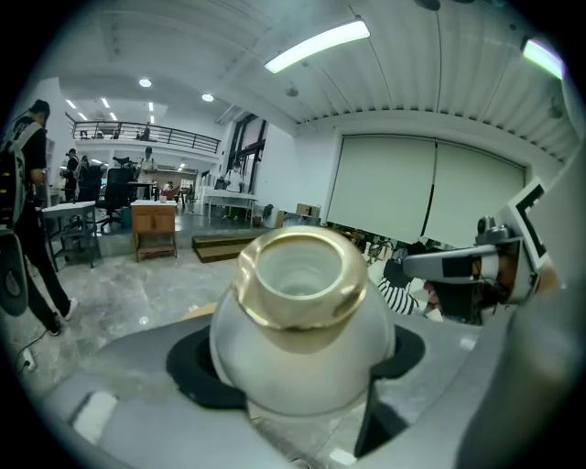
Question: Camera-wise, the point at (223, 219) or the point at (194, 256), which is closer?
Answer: the point at (194, 256)

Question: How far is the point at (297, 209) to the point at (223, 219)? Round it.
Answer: 1.9 m

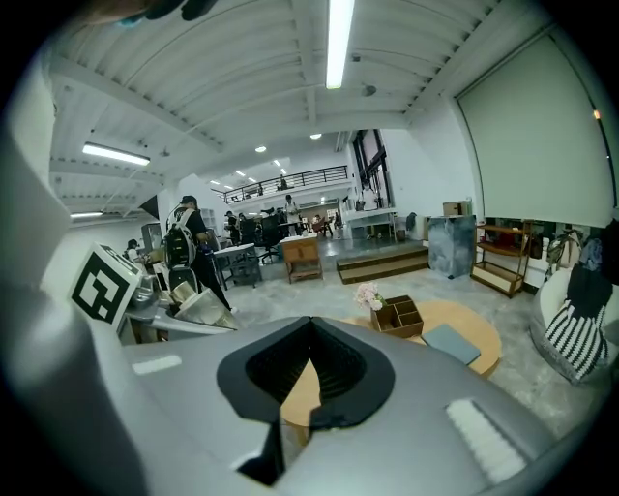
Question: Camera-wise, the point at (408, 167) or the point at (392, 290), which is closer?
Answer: the point at (392, 290)

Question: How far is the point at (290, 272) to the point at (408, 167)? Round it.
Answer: 3.2 m

